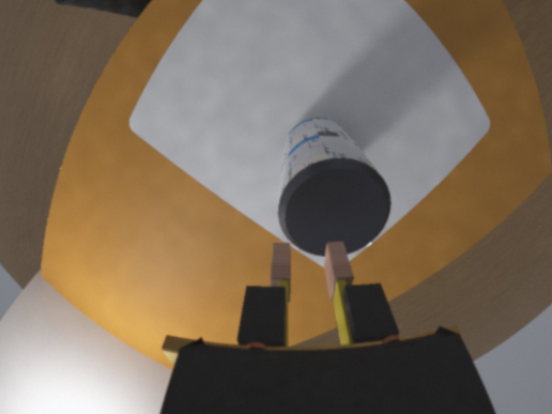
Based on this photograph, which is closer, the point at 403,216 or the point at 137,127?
the point at 137,127

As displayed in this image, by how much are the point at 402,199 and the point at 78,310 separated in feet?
2.569

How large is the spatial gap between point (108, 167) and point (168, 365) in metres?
0.615

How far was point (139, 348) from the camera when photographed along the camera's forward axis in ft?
1.768

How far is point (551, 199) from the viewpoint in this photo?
1013 millimetres

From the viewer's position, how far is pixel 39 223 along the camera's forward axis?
4.594 feet

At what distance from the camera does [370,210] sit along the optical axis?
12.9 centimetres

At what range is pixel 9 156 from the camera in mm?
1097

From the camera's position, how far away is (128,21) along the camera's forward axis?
0.728 meters

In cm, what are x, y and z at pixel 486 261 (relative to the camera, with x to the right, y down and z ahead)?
(153.1, 42.9, 131.5)

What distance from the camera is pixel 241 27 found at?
0.589ft

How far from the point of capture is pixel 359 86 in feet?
0.660

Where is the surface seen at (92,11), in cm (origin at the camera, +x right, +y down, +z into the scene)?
(-90.1, -91.3, 67.4)

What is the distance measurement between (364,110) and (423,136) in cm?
7.3

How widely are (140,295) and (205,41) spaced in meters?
0.422

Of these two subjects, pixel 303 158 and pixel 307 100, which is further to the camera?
pixel 307 100
